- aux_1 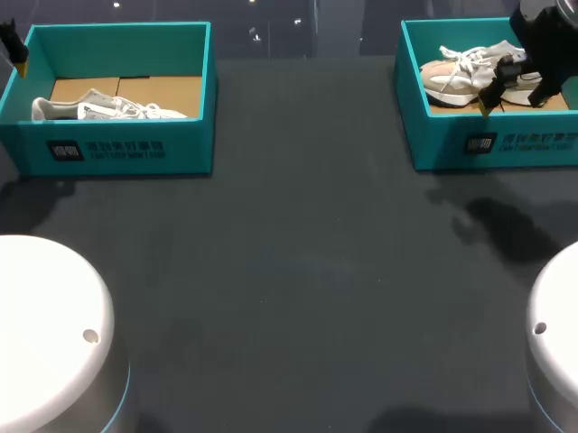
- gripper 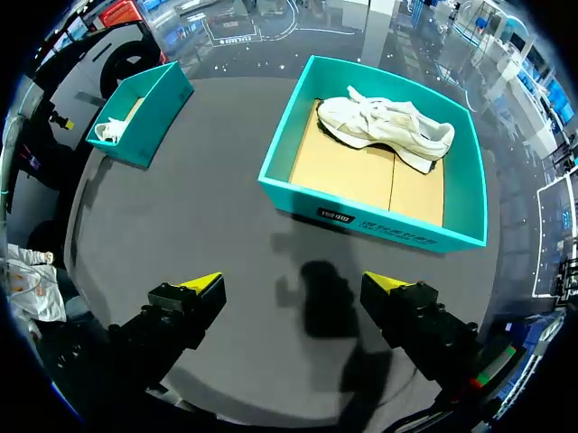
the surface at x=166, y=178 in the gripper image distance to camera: 413 mm.
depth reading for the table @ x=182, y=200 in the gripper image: 393 mm.
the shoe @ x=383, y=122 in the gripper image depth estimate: 288 mm.
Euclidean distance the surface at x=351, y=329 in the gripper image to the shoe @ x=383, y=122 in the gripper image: 388 mm.
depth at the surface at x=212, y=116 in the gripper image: 449 mm.
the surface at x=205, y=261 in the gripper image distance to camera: 354 mm.
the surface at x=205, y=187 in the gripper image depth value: 395 mm.
